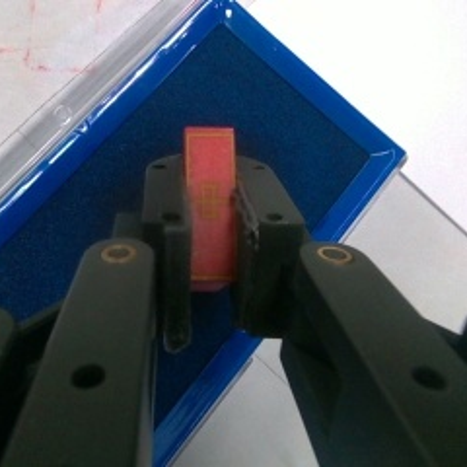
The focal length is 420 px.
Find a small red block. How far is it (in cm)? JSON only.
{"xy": [207, 141], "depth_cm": 10.5}
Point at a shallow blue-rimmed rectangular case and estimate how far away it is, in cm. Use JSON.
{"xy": [218, 76], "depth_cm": 13.5}
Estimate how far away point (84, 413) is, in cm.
4.9
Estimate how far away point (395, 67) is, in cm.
15.9
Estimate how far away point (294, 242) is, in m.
0.085
